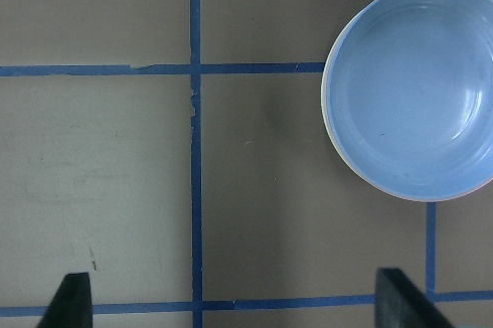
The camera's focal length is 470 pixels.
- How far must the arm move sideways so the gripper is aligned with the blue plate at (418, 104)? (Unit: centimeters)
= 21.0 right
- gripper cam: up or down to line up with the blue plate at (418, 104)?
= up
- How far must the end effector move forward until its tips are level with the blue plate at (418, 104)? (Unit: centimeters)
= 31.6
